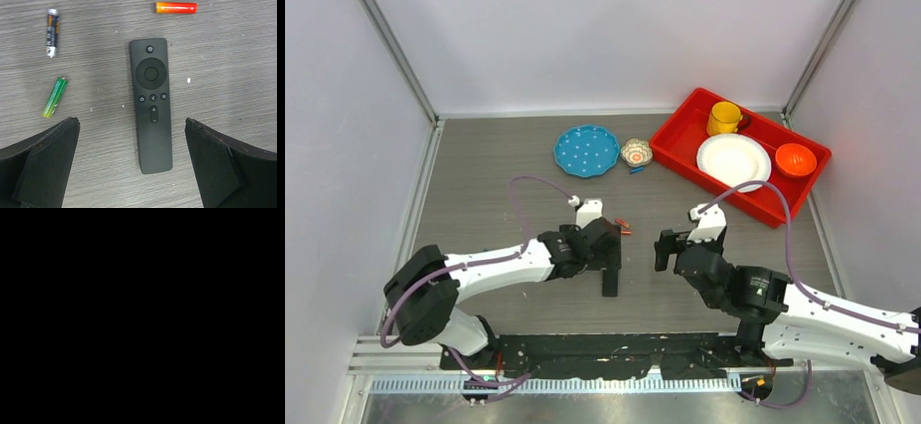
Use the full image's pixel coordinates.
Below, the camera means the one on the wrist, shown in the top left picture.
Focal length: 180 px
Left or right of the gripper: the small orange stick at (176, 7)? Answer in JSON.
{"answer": "right"}

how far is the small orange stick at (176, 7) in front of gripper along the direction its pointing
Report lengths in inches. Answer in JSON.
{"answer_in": 4}

